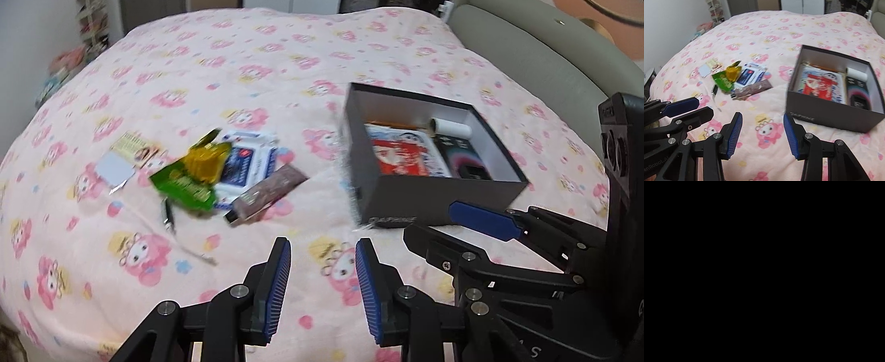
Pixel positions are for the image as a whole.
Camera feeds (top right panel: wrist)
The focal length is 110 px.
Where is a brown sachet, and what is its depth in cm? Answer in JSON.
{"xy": [753, 89], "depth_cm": 36.9}
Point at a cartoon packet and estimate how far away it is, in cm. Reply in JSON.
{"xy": [821, 83], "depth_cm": 31.3}
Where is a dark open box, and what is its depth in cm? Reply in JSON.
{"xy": [826, 114], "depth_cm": 22.8}
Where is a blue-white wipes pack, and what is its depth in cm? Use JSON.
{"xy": [748, 74], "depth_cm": 42.3}
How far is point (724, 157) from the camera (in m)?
0.064
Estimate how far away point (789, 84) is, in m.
0.246
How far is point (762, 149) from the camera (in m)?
0.248
